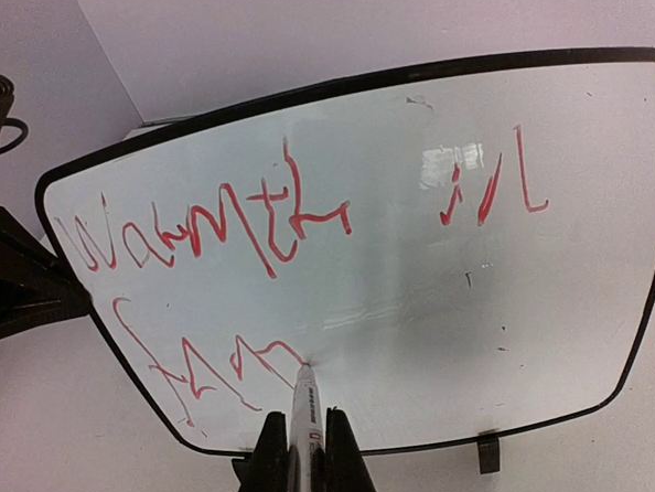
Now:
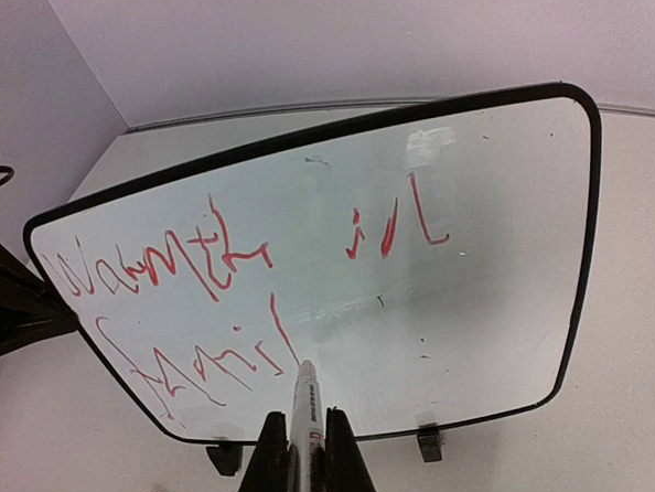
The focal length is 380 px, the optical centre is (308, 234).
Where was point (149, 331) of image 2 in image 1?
[180, 316]
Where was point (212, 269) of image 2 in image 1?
[273, 235]
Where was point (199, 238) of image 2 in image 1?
[263, 195]
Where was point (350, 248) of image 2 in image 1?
[444, 212]
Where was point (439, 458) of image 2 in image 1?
[497, 469]
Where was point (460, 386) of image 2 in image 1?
[530, 385]
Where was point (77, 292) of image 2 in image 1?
[94, 266]
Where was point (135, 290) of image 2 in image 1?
[169, 263]
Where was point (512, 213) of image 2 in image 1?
[608, 181]
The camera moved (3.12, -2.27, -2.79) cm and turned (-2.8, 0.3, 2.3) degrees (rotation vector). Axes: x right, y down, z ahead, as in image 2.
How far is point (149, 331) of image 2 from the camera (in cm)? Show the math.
Match in image 1: (180, 316)
Lens distortion: too large to triangulate
Depth by eye: about 20.5 cm
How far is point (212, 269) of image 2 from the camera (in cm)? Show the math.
Match in image 1: (273, 235)
Lens distortion: small
Corrected for the turn = (273, 235) rotated by (2.8, -0.3, -2.3) degrees = (271, 218)
Parallax in x = 271 - 212 = 59 px
Pixels from centre = 271 - 308 = -37 px
Depth = (focal length * move right - pixels from centre * move ahead) / parallax = (380 * 3.12 - (-37) * (-2.79)) / 59 = (1185.6 - 103.23) / 59 = 1082.37 / 59 = 18.3 cm
